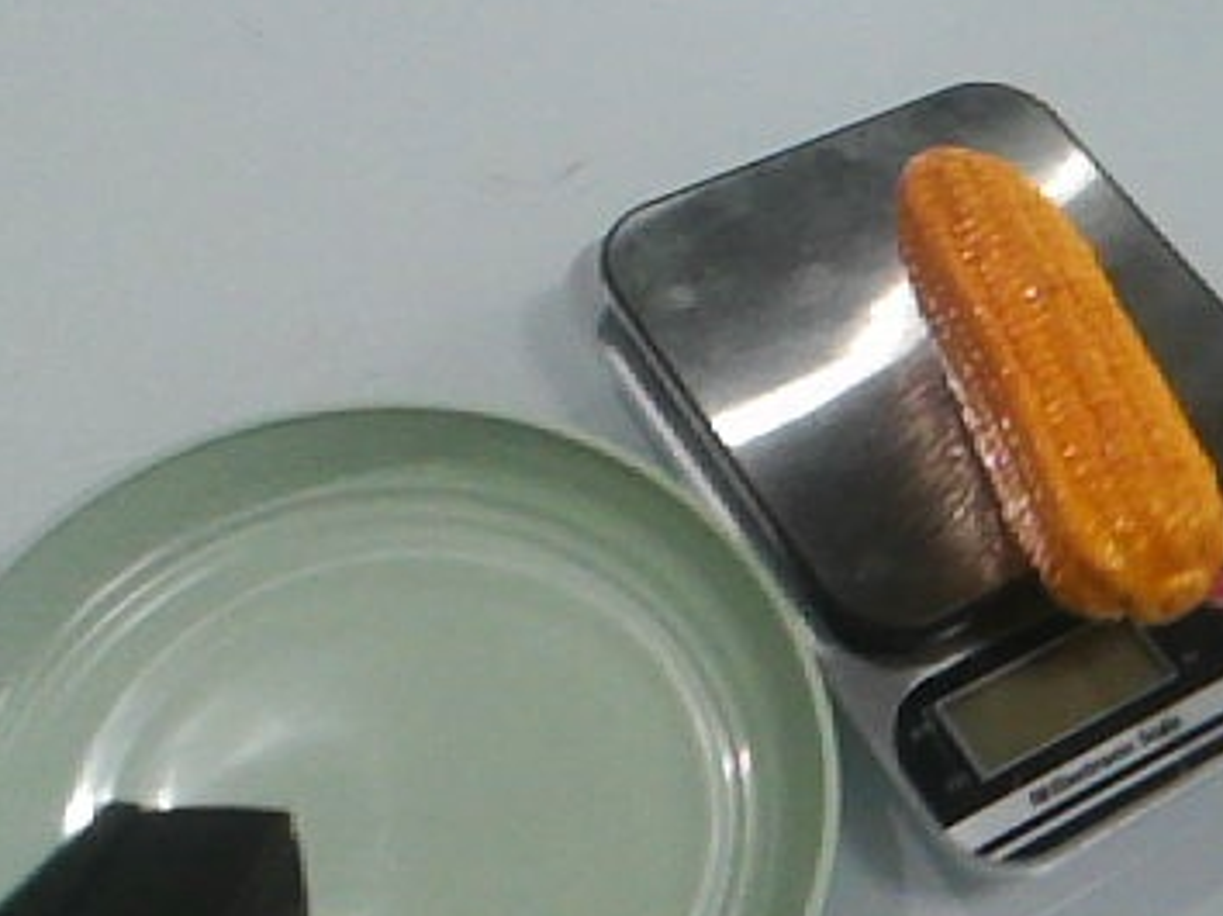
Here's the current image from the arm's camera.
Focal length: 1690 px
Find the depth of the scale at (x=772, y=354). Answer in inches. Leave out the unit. 16.2
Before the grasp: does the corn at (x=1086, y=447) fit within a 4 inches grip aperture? yes
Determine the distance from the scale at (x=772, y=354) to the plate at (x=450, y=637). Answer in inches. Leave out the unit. 4.0
